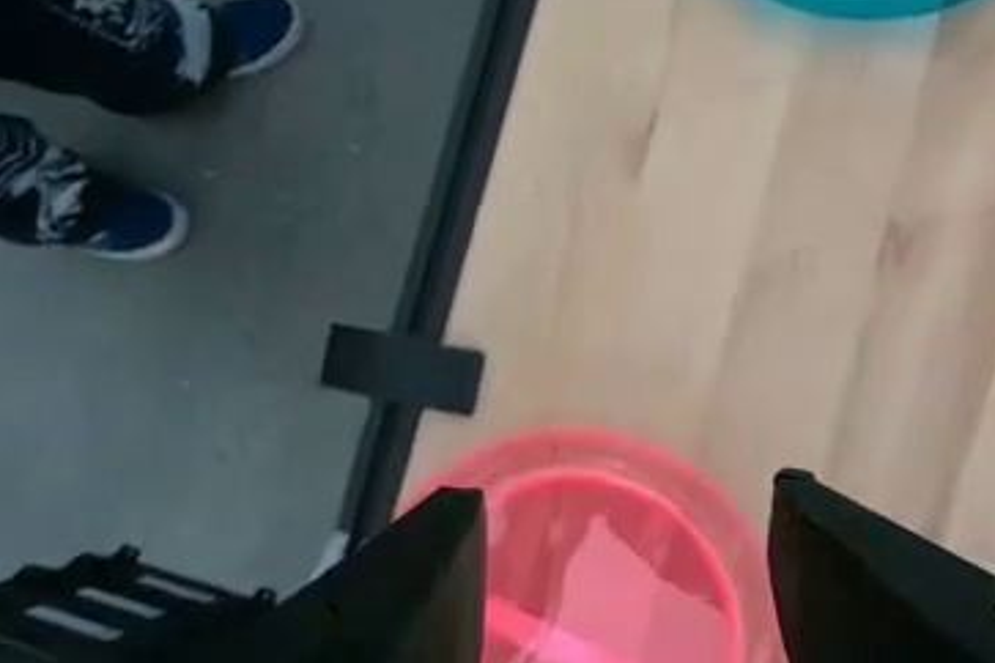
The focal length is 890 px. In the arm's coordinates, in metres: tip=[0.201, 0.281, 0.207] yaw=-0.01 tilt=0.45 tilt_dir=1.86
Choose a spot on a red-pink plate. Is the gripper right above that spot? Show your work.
Red-pink plate: at (604, 650)
Spot straight below the gripper: (670, 441)
Gap right in the picture ≈ -0.024 m
Gap up in the picture ≈ -0.077 m
Picture right, in the arm's axes = (cos(yaw), sin(yaw)) = (cos(-0.01), sin(-0.01)) = (1.000, -0.010)
Picture up, in the arm's axes = (-sin(yaw), cos(yaw)) = (0.010, 1.000)
Move = gap right · picture right + gap up · picture up = -0.024 · (1.000, -0.010) + (-0.077) · (0.010, 1.000) = (-0.025, -0.077) m
New position = tip + move = (0.201, 0.281) + (-0.025, -0.077) = (0.176, 0.204) m
Length of the move = √((-0.025)² + (-0.077)²) = 0.081 m
Lined up (within 0.02 m)? 0.081 ≥ 0.02, so no
